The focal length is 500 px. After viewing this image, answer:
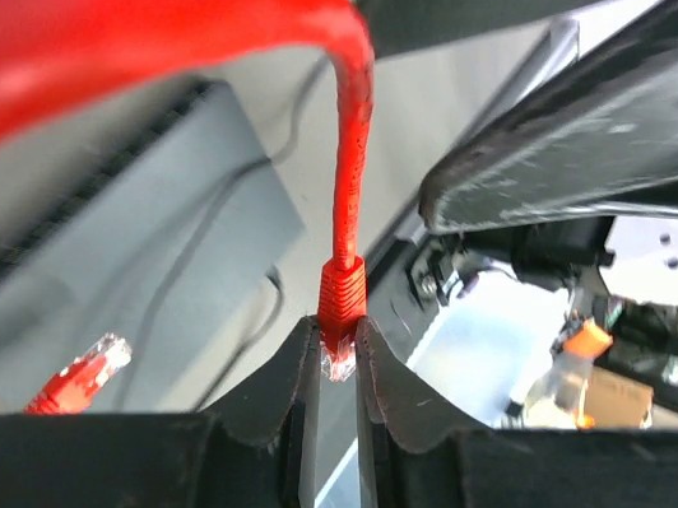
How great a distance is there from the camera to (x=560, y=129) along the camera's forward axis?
2.45 inches

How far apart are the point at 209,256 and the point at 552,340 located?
877 millimetres

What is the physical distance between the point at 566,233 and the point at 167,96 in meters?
0.322

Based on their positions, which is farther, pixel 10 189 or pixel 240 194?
pixel 240 194

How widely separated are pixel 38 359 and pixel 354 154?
0.539ft

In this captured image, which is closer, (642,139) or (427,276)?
(642,139)

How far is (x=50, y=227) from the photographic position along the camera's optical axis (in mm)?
189

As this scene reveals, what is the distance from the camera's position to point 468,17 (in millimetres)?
95

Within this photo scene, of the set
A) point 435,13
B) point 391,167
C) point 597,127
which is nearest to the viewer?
point 597,127

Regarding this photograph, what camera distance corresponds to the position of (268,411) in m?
0.080

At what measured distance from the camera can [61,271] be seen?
19.1cm

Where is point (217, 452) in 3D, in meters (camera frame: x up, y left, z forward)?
(-0.016, 0.010, 0.040)

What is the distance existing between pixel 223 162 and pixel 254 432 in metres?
0.186

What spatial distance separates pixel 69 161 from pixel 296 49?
14.1 centimetres

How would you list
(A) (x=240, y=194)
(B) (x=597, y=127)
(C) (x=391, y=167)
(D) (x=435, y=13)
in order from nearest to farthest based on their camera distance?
(B) (x=597, y=127)
(D) (x=435, y=13)
(A) (x=240, y=194)
(C) (x=391, y=167)

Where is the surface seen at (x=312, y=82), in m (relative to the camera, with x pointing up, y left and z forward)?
(0.103, 0.016, 0.300)

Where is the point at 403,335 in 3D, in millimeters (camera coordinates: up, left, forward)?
(-78, -61, 473)

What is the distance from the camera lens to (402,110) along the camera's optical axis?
0.379m

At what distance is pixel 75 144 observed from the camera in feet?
0.674

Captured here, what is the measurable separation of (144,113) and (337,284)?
146mm

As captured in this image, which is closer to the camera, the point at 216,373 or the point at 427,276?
the point at 216,373

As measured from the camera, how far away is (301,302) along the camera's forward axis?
35.0cm

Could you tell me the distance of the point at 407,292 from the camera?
0.456 meters
